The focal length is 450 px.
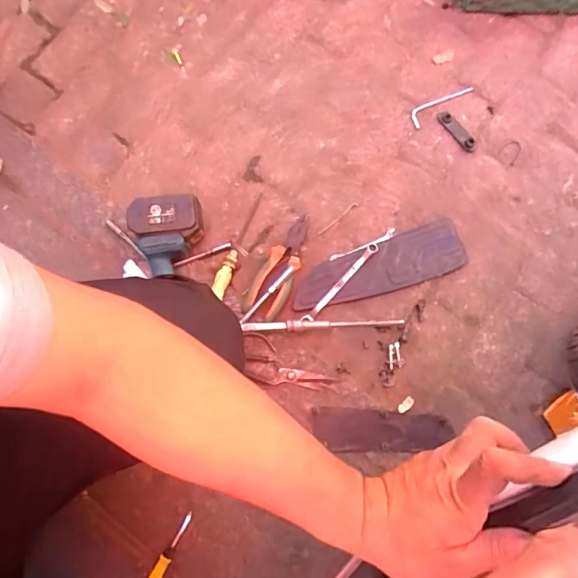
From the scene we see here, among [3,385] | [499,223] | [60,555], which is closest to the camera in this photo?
[3,385]

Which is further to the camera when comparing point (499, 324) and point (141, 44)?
point (141, 44)

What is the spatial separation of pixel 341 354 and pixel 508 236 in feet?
1.277

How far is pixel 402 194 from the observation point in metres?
0.858

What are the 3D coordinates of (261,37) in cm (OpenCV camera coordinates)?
(-5.5, -51.2, 88.8)

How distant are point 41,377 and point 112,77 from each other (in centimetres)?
80.2

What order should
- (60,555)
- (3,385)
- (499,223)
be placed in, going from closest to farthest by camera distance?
(3,385), (60,555), (499,223)

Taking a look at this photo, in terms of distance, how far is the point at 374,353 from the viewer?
0.790 m

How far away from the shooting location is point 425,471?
0.371 metres

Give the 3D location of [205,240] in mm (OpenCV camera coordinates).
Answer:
(-155, -90, 819)

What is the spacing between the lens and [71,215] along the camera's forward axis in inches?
32.82

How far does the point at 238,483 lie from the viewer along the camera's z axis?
1.122 ft

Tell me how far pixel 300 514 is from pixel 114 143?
75.8 centimetres

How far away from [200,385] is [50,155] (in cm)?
74.1

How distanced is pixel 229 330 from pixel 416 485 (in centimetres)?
22.5

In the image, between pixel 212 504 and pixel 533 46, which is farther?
pixel 533 46

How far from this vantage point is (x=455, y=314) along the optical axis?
81.8 cm

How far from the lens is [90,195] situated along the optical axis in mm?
840

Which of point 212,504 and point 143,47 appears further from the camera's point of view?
point 143,47

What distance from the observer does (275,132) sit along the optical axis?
2.867ft

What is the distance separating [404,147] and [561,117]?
12.36 inches

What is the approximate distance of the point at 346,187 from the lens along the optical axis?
85.7cm

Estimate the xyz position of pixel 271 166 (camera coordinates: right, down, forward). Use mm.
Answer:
(-34, -239, 857)
